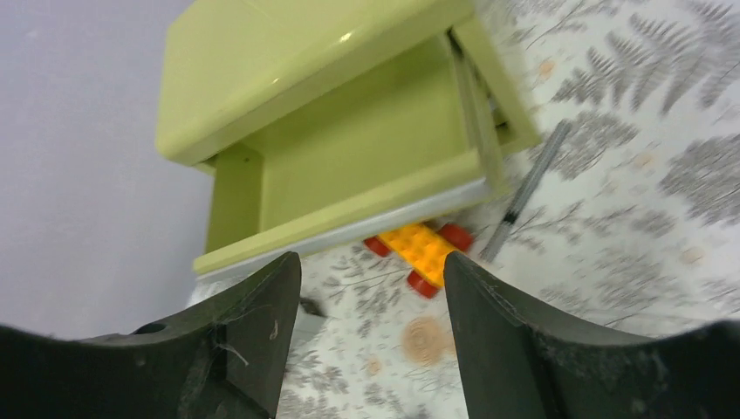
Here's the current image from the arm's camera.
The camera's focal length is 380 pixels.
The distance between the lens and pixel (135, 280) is 52.8 cm.
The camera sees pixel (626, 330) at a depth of 23.3 cm.
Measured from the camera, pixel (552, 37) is 34.0 cm away.
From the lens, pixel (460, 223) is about 32.7 cm away.
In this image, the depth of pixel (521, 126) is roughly 29.0 cm.
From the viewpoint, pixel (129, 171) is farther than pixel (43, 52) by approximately 7.7 cm.
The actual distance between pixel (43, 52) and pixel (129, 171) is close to 15.8 cm.
